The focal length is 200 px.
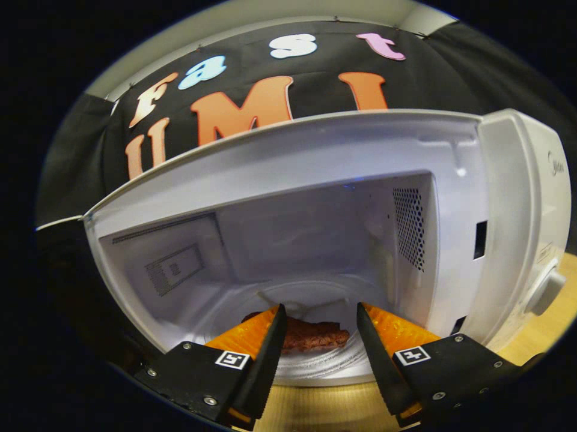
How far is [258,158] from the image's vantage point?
7.9cm

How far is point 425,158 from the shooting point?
6.2 centimetres

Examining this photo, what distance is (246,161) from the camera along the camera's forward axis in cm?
8.0

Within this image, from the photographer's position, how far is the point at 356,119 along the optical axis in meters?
0.07

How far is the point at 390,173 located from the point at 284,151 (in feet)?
0.15

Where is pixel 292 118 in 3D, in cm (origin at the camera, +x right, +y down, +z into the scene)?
(0.1, -30.3, 46.1)

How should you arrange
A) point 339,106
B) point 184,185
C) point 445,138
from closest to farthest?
point 445,138
point 184,185
point 339,106

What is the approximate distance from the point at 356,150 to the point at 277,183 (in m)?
0.04

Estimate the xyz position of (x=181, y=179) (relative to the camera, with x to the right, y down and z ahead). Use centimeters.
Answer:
(-5.8, -2.2, 8.9)

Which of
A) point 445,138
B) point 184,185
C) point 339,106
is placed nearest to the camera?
point 445,138

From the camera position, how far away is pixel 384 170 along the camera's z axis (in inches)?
2.69

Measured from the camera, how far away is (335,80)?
1.413 feet

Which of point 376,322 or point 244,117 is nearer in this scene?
point 376,322

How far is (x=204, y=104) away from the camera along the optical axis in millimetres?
476

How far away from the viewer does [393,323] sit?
0.09 m

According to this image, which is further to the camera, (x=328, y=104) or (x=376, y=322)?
(x=328, y=104)

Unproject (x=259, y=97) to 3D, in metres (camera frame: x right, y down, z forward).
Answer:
(-0.102, -0.397, 0.460)

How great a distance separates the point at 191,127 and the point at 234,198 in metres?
0.59

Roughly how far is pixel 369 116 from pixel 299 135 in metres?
0.03

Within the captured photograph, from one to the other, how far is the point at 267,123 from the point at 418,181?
48.7 centimetres

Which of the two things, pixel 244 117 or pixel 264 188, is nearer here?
pixel 264 188

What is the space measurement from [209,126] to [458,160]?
0.60 m

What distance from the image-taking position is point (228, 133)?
0.48 meters
